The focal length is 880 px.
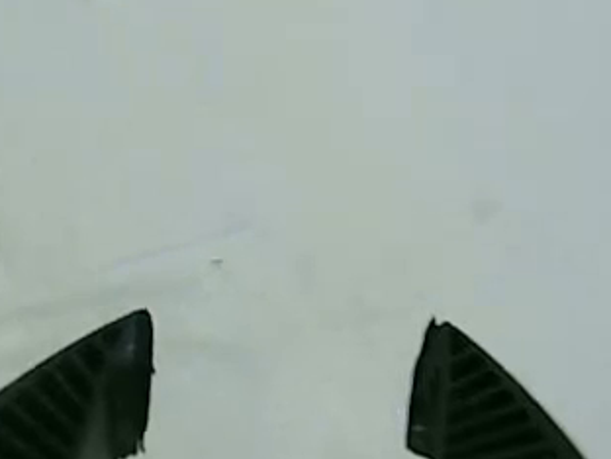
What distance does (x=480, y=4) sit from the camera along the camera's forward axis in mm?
373

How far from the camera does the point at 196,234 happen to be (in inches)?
10.76

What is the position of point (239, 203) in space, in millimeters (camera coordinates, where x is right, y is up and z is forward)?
(-21, 9, 285)

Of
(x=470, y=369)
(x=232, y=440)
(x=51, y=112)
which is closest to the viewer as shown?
(x=470, y=369)

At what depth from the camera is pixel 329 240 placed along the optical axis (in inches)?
11.02

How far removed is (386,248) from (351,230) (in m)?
0.012

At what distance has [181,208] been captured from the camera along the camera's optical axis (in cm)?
27.9

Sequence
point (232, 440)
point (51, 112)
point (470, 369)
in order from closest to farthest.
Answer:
point (470, 369), point (232, 440), point (51, 112)

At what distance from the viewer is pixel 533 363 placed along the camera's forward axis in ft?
0.870

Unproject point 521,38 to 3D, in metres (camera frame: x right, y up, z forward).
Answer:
(0.086, 0.076, 0.363)

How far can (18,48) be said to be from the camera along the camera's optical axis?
0.316 meters

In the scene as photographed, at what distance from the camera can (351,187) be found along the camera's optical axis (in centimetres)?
29.6

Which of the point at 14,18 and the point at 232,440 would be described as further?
the point at 14,18

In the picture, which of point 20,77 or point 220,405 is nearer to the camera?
point 220,405

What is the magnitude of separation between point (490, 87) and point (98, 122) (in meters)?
0.147

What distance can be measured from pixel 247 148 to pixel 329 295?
6.4cm

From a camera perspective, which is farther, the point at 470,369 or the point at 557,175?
the point at 557,175

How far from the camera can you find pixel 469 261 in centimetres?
28.5

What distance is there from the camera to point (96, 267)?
0.258 metres

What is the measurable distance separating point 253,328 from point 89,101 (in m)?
0.109

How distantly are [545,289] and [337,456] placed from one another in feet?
0.300

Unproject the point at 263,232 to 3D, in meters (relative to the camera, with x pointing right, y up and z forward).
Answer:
(-0.013, -0.001, 0.278)

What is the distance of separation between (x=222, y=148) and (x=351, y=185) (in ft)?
0.149
